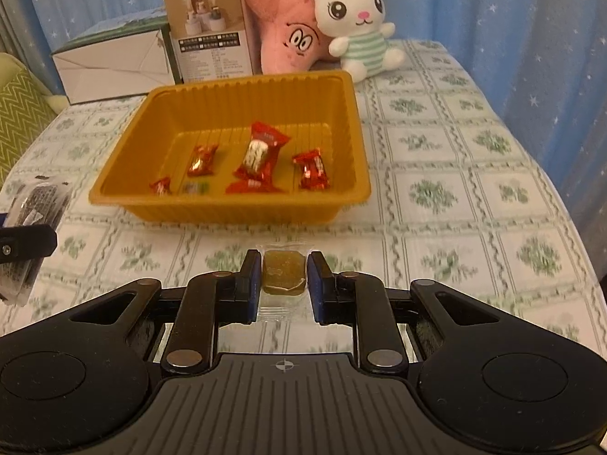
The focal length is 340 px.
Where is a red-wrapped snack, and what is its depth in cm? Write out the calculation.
Pixel: (202, 159)
Opposite edges: (199, 176), (205, 145)
Size in pixels = sqrt((205 - 199)^2 + (176 - 145)^2) = 32 px
Actual size ≈ 3.9 cm
Depth = focal length * actual size / size in pixels = 340 * 3.9 / 32 = 41.4 cm
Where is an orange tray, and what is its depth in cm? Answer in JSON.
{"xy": [314, 105], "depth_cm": 43.4}
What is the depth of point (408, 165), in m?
0.38
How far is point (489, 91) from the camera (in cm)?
72.9
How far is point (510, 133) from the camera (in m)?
0.39
